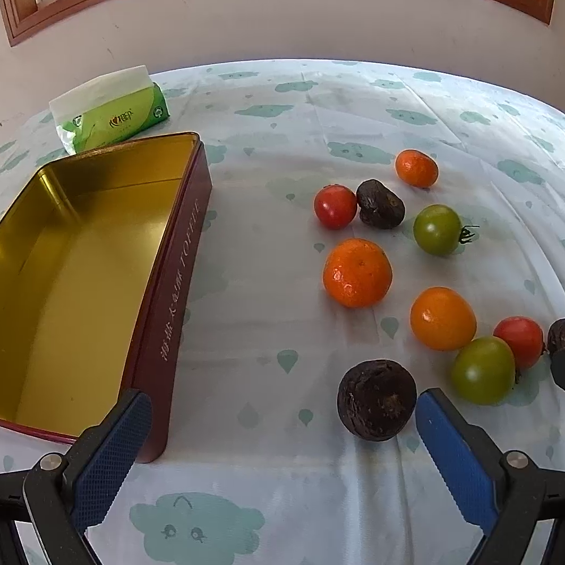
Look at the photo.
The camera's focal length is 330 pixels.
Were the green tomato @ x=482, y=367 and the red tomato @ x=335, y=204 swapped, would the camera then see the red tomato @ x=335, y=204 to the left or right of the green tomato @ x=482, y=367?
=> right
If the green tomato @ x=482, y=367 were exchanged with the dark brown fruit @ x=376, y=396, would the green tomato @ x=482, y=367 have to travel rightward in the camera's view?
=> no
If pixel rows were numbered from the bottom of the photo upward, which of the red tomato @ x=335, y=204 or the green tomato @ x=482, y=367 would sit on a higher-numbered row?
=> the red tomato
